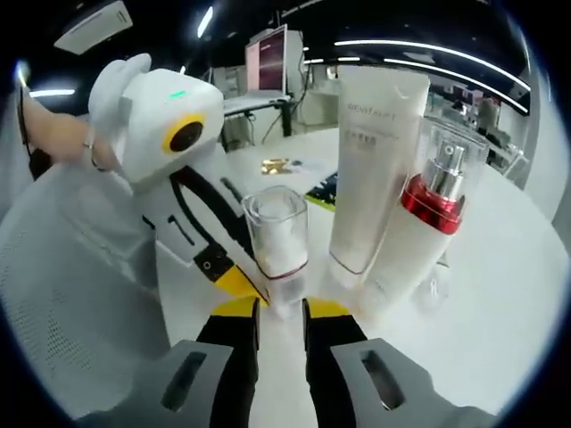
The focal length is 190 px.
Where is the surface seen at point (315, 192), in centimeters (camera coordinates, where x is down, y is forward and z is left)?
(-3.8, 31.2, -5.5)

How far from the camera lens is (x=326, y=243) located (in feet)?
0.741

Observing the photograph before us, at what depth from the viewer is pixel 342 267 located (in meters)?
0.163

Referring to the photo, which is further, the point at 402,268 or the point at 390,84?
the point at 402,268

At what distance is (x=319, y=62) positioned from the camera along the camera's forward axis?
3702 mm

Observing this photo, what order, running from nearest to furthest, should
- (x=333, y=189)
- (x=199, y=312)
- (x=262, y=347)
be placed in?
(x=262, y=347), (x=199, y=312), (x=333, y=189)

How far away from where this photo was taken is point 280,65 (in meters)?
0.427

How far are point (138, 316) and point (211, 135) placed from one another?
0.232 metres

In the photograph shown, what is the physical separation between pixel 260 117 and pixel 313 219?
35.13 inches

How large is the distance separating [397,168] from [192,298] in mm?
217

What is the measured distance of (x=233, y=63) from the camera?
3.352m

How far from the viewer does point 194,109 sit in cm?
7.7

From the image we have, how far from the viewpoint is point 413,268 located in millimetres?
90

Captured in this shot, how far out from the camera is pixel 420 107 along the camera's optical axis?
6.4cm

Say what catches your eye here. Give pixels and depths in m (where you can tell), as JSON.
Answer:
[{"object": "pump bottle", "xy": [419, 223], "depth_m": 0.077}, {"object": "tube", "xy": [368, 165], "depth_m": 0.102}, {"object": "small bottle", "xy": [275, 245]}]

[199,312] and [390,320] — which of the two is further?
[199,312]

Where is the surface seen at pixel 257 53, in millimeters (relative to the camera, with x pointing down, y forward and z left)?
(-596, 502, 92)

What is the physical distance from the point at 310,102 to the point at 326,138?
3184 millimetres
